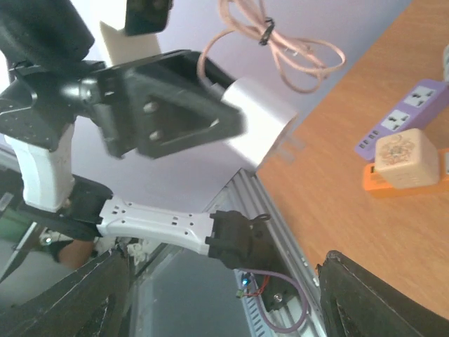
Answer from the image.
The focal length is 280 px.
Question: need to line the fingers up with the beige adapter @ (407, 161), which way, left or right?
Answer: Right.

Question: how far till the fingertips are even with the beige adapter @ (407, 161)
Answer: 234mm.

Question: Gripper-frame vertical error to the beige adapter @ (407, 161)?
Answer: Down: 68mm.

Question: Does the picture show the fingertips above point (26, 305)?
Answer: Yes.

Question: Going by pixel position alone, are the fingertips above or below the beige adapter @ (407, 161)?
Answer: Below.

